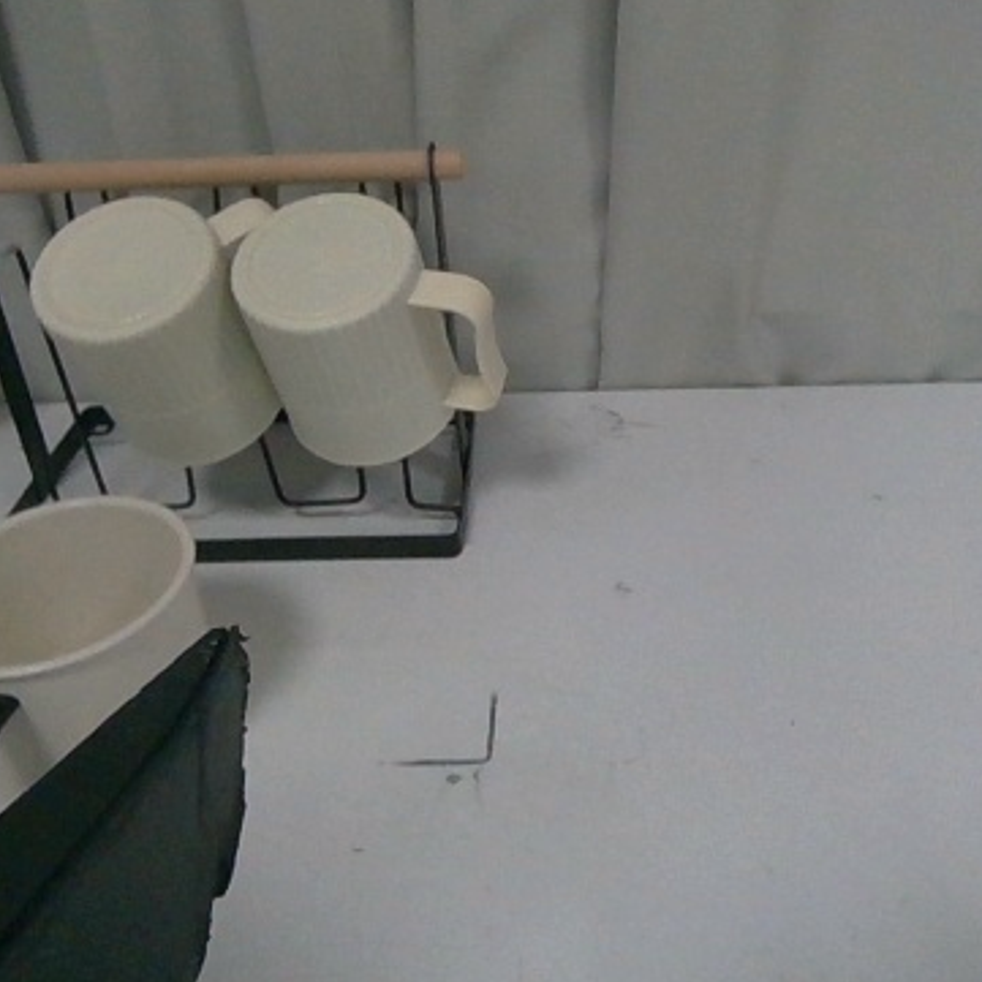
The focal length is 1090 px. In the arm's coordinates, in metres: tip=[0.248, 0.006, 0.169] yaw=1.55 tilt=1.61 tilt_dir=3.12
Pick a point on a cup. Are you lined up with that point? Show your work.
Cup: at (50, 599)
Where the gripper would land if lowered vertically: below the image
Gap right in the image: about -0.209 m
Gap up in the image: about 0.251 m
Image right, in the arm's axes = (cos(yaw), sin(yaw)) = (cos(1.55), sin(1.55)) = (0.021, 1.000)
Image up, in the arm's axes = (-sin(yaw), cos(yaw)) = (-1.000, 0.021)
Move = gap right * image right + gap up * image up = -0.209 * (0.021, 1.000) + 0.251 * (-1.000, 0.021) = (-0.255, -0.204) m
Goal = tip + move = (0.248, 0.006) + (-0.255, -0.204) = (-0.007, -0.198) m
Distance to move = sqrt((-0.255)^2 + (-0.204)^2) = 0.327 m
Lined up (within 0.02 m)? 0.327 >= 0.02, so no
